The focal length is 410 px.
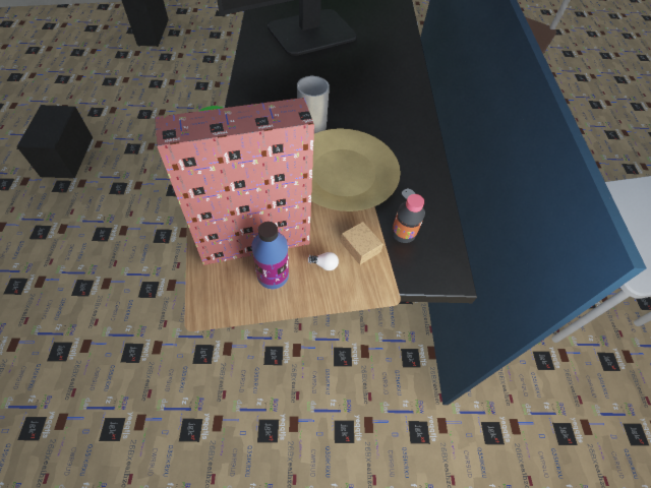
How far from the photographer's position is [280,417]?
1427 millimetres

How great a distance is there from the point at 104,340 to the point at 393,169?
1.288 meters

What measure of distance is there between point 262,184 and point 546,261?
0.629m

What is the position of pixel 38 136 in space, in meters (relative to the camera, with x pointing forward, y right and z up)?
(1.808, -1.267, 0.473)

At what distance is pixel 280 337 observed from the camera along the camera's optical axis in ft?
5.194

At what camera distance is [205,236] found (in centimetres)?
67.8

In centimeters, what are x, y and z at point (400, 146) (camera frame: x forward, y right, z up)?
(94.4, 17.2, 22.4)

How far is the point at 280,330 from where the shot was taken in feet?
5.238

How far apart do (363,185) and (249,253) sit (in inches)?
11.22

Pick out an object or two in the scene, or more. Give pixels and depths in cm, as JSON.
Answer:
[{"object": "bottle", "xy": [271, 256], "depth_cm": 64.3}, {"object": "plate", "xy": [352, 170], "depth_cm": 89.0}, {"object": "box", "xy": [240, 173], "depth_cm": 57.8}, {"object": "bulb", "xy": [324, 260], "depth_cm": 73.3}]

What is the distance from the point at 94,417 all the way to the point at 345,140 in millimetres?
1261

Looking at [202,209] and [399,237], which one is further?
[399,237]

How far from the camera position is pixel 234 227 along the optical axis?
0.678 m

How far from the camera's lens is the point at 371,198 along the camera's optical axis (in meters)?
0.838

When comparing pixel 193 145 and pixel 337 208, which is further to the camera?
pixel 337 208

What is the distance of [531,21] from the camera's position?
2066 mm

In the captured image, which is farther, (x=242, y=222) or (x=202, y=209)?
(x=242, y=222)

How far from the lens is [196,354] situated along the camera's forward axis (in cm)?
153.0
